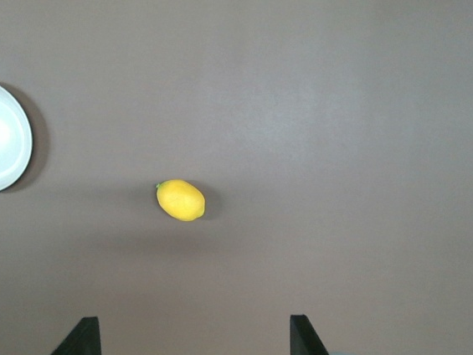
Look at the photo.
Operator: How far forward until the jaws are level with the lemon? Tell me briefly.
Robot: Something like 37.9 cm.
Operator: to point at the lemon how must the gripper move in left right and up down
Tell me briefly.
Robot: Needs 4.7 cm left and 2.0 cm up to point at the lemon.
